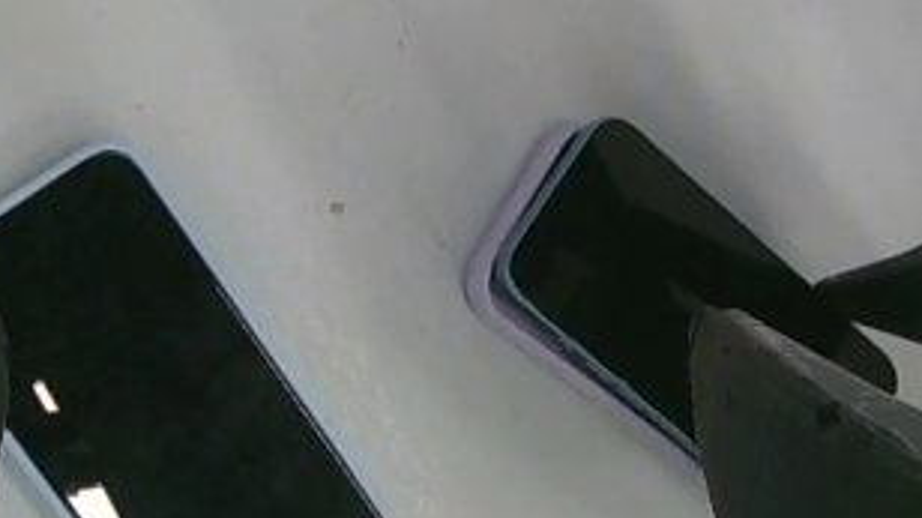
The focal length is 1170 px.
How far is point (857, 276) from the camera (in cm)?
38.6
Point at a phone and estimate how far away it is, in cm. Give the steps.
Pixel: (199, 474)
Edge pixels: (54, 492), (255, 341)
Size in pixels = sqrt((255 - 54)^2 + (492 - 341)^2) = 251 px
Real size: about 6.8 cm
Depth = focal length * real size / size in pixels = 1170 * 6.8 / 251 = 31.7 cm
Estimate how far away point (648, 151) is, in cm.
39.2
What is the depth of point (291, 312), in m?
0.352
